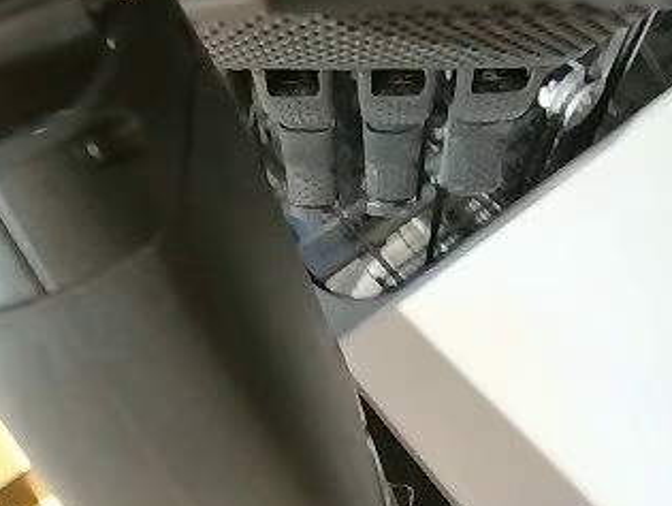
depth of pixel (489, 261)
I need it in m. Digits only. 0.321
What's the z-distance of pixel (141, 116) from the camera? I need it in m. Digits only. 0.055
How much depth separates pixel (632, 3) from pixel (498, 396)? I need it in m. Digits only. 0.198
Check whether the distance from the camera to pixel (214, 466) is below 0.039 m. No
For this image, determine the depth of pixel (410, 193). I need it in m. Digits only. 0.167
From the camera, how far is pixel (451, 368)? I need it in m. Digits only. 0.279
